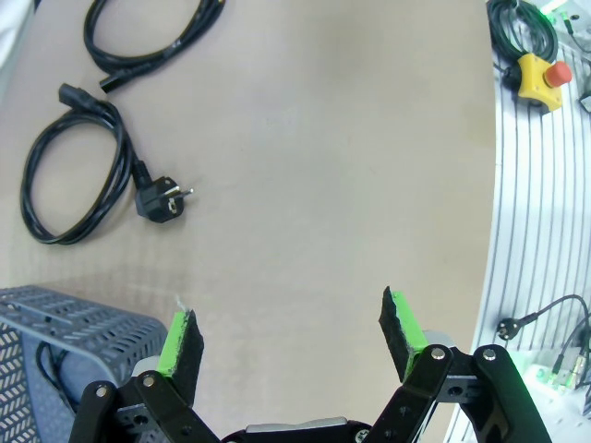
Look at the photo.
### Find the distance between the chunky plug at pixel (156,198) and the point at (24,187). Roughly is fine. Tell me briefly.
7 inches

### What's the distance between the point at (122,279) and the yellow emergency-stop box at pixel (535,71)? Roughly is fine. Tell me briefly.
Estimated: 25 inches.

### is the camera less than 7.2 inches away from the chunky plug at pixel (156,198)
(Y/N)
N

